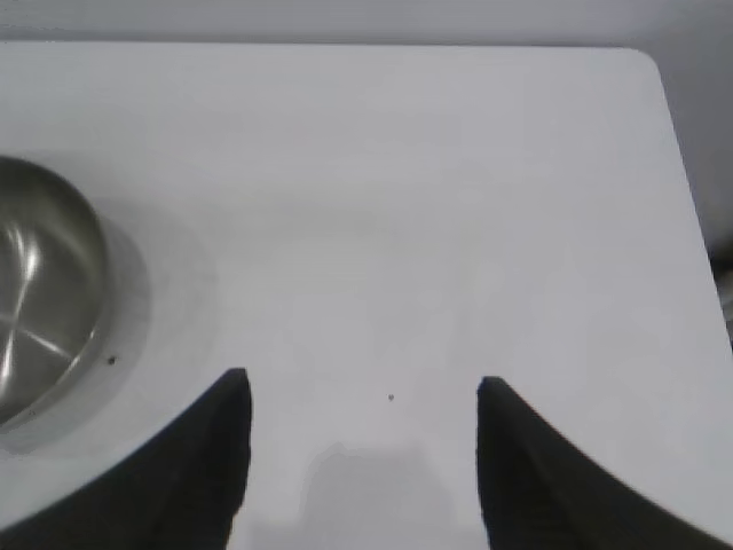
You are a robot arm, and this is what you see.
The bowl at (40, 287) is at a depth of 0.475 m.
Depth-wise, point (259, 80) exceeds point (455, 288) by 0.087 m.
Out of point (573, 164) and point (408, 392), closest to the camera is point (408, 392).
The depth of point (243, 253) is 0.497 m.
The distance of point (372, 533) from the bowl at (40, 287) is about 0.321 m.
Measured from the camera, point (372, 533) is 0.410 m away.
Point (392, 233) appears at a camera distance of 0.505 m.
